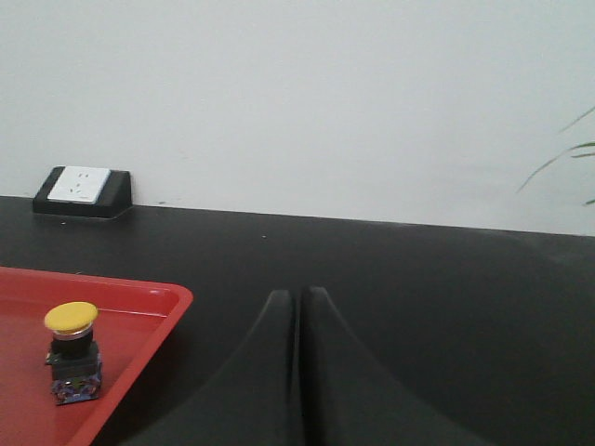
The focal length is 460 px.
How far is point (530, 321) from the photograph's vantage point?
557 millimetres

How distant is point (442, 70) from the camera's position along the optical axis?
801mm

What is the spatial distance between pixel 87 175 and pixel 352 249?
0.515 metres

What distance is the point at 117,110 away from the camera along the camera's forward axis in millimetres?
864

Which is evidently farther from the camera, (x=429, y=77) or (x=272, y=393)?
(x=429, y=77)

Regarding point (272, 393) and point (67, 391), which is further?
point (67, 391)

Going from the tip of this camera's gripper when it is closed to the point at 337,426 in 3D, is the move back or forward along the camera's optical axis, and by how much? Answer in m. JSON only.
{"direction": "back", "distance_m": 0.058}

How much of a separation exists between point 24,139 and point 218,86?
39.7 cm

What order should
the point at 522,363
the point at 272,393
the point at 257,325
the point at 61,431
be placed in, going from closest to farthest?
the point at 272,393 < the point at 257,325 < the point at 61,431 < the point at 522,363

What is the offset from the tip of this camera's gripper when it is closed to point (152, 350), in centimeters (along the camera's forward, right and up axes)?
(28.4, -12.8, -9.6)

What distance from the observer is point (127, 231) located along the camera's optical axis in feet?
2.537

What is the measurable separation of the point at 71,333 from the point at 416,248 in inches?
21.59

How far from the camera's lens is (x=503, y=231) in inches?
34.19

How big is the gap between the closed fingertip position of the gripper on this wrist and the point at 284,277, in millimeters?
519

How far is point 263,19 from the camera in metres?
0.797

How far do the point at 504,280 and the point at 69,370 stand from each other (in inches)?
22.18

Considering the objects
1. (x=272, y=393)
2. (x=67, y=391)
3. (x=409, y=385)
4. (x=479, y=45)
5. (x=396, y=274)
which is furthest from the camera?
(x=479, y=45)

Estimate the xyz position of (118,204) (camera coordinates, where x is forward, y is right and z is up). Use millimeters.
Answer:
(851, -331, 5)

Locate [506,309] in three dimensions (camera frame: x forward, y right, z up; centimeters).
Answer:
(58.2, 26.2, -12.9)

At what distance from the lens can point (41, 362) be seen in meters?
0.435

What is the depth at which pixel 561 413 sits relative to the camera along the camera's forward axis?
1.335 ft

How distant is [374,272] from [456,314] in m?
0.137

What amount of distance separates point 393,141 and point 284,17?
11.46 inches

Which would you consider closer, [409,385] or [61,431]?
[61,431]

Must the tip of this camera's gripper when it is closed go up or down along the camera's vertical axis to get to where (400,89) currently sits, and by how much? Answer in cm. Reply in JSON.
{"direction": "up", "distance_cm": 24.0}

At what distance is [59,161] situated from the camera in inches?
35.47

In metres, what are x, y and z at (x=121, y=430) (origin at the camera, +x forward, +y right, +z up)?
(0.361, -0.138, -0.174)
